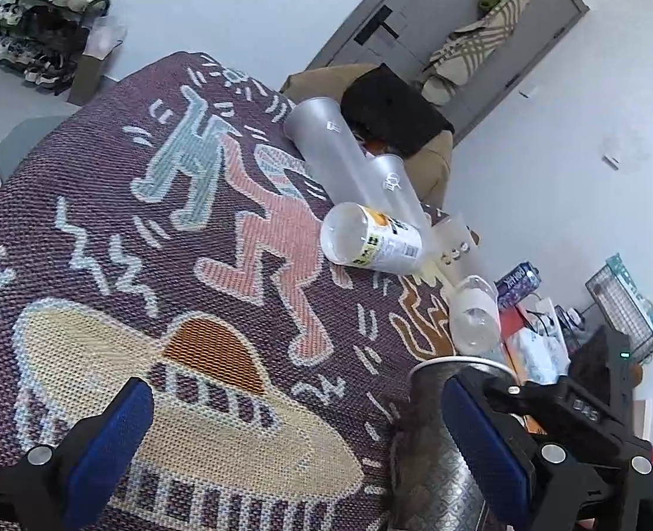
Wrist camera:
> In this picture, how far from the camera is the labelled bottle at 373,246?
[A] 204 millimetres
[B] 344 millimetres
B
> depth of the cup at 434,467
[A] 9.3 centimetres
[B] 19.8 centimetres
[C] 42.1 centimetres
B
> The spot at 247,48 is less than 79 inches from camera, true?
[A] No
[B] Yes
B
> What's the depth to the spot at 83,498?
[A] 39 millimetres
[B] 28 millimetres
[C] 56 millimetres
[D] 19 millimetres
C
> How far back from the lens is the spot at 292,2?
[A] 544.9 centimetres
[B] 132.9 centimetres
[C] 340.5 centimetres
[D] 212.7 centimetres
B
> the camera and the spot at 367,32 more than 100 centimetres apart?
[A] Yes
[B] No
A
